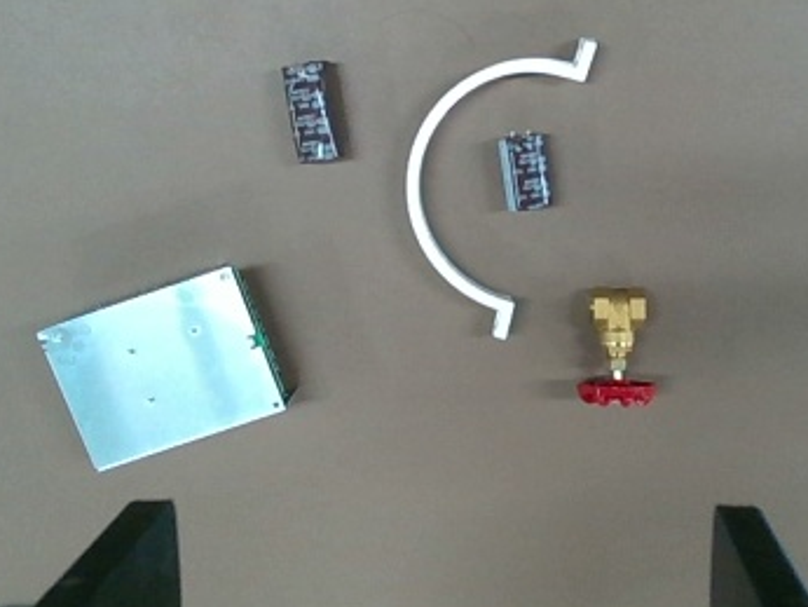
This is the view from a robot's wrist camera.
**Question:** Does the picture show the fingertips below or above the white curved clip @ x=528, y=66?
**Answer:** In the picture, the fingertips are below the white curved clip @ x=528, y=66.

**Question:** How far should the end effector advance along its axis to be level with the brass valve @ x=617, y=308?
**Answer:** Estimated 16.5 in.

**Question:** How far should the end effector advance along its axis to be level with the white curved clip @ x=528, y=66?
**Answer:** Estimated 16.2 in.

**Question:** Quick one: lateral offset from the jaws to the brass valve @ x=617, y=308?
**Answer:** My estimate is 3.3 in right.

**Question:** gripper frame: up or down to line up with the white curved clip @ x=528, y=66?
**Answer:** Move the gripper up.

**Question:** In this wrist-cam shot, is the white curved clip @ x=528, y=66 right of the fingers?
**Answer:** yes

